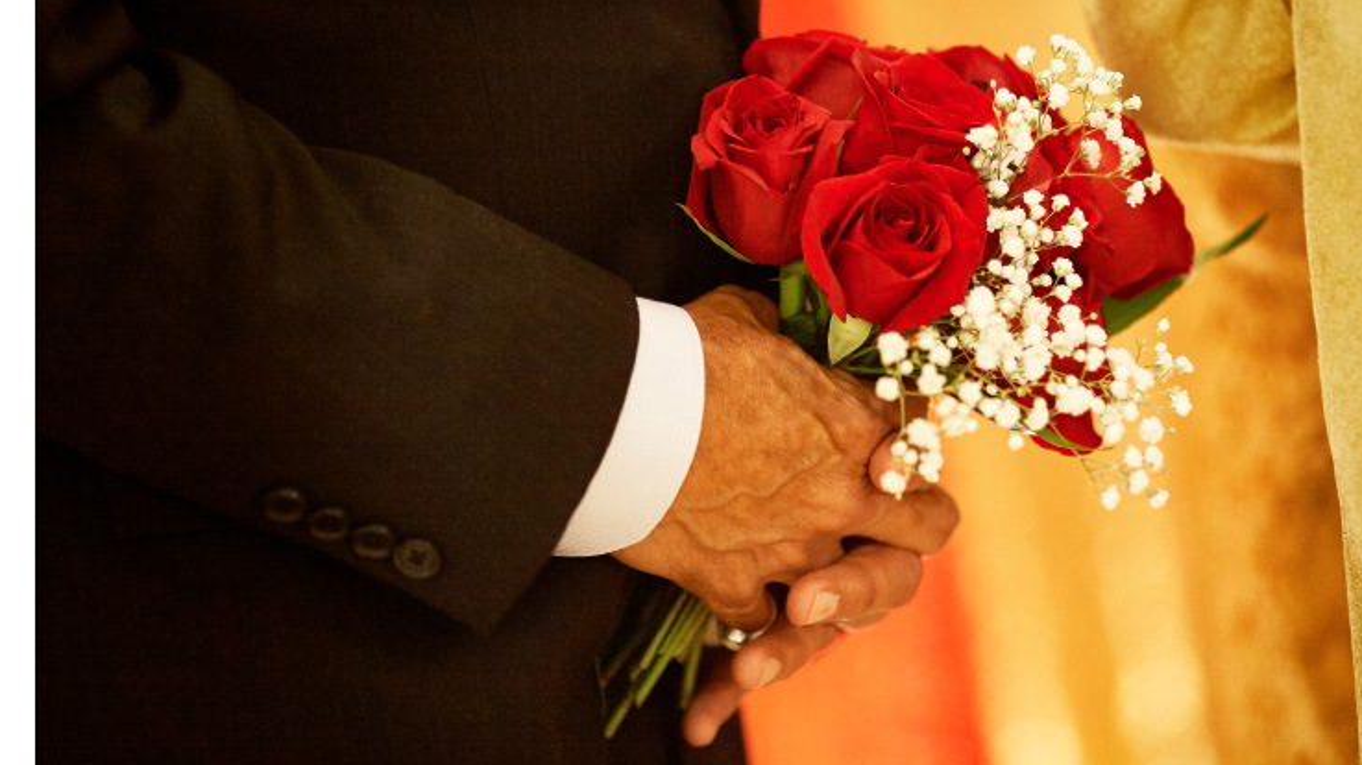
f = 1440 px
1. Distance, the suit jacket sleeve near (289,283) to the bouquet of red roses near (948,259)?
0.225 metres.
